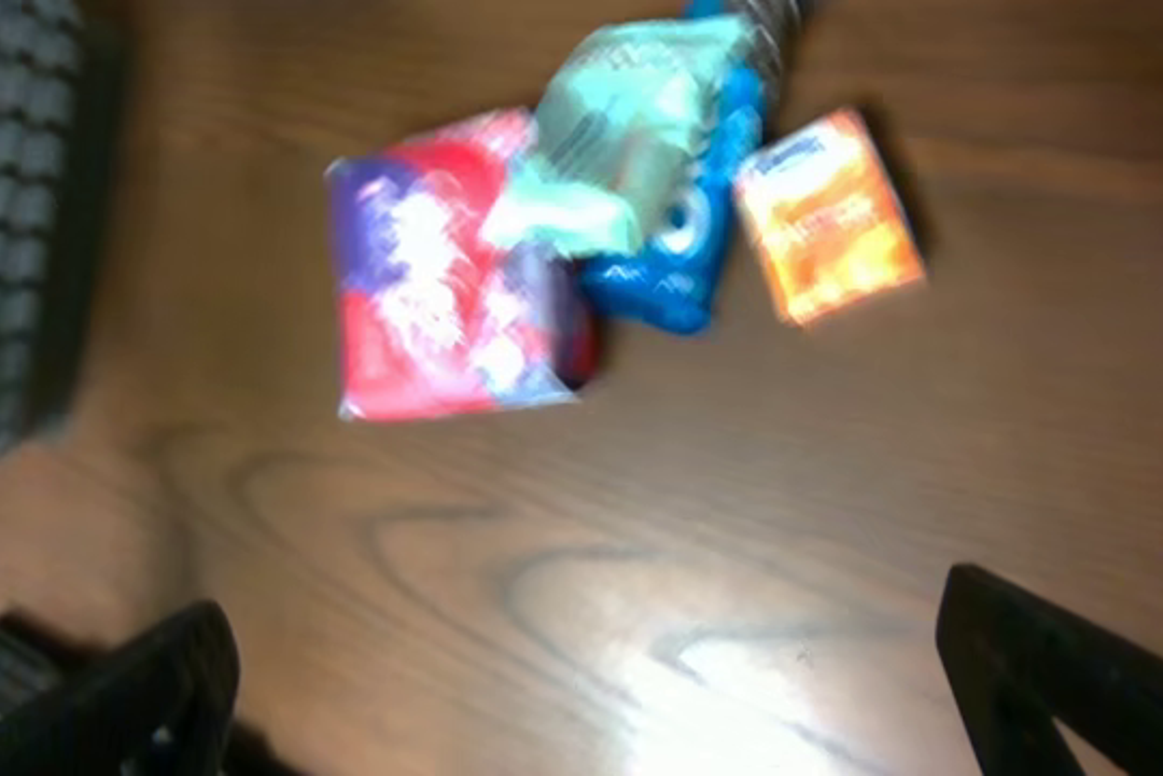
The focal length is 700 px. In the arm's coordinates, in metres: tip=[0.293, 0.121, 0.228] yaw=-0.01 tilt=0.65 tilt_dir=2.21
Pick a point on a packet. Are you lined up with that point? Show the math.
Packet: at (819, 205)
Spot straight below the gripper: (792, 499)
Error right in the picture ≈ 0.018 m
Error up in the picture ≈ 0.119 m
Picture right, in the arm's axes = (cos(yaw), sin(yaw)) = (cos(-0.01), sin(-0.01)) = (1.000, -0.010)
Picture up, in the arm's axes = (-sin(yaw), cos(yaw)) = (0.010, 1.000)
Move = error right * picture right + error up * picture up = 0.018 * (1.000, -0.010) + 0.119 * (0.010, 1.000) = (0.019, 0.119) m
Goal = tip + move = (0.293, 0.121) + (0.019, 0.119) = (0.312, 0.240) m
Distance to move = sqrt(0.019^2 + 0.119^2) = 0.121 m
Lined up (within 0.02 m)? 0.121 >= 0.02, so no
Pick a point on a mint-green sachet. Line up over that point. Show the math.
Mint-green sachet: at (623, 115)
Spot straight below the gripper: (792, 499)
Error right in the picture ≈ -0.059 m
Error up in the picture ≈ 0.163 m
Picture right, in the arm's axes = (cos(yaw), sin(yaw)) = (cos(-0.01), sin(-0.01)) = (1.000, -0.010)
Picture up, in the arm's axes = (-sin(yaw), cos(yaw)) = (0.010, 1.000)
Move = error right * picture right + error up * picture up = -0.059 * (1.000, -0.010) + 0.163 * (0.010, 1.000) = (-0.057, 0.164) m
Goal = tip + move = (0.293, 0.121) + (-0.057, 0.164) = (0.236, 0.285) m
Distance to move = sqrt((-0.057)^2 + 0.164^2) = 0.174 m
Already lined up (within 0.02 m)? 0.174 >= 0.02, so no
